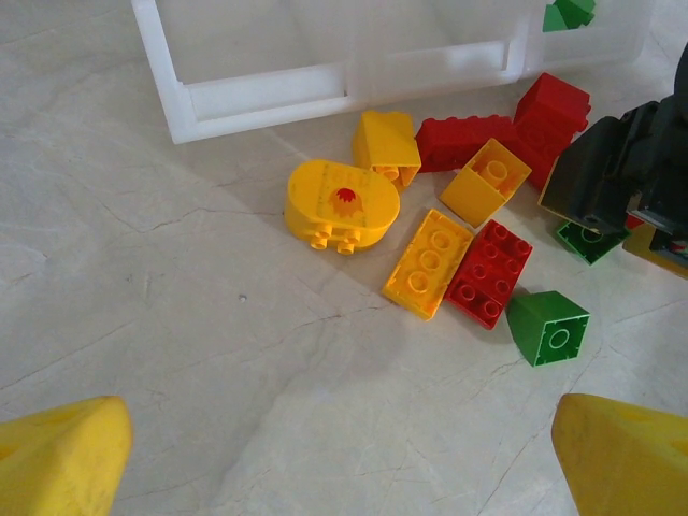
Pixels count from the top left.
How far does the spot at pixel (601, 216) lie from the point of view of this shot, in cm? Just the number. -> 21.2
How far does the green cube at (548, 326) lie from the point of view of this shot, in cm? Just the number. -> 23.7
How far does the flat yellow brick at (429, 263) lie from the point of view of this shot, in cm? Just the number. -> 25.2
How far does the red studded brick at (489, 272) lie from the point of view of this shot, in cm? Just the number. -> 24.7
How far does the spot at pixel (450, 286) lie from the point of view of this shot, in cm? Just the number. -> 24.2
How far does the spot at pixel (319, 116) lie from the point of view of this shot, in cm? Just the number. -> 26.0
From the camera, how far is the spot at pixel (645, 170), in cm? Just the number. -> 19.1
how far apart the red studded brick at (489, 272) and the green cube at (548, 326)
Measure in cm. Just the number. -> 4.4
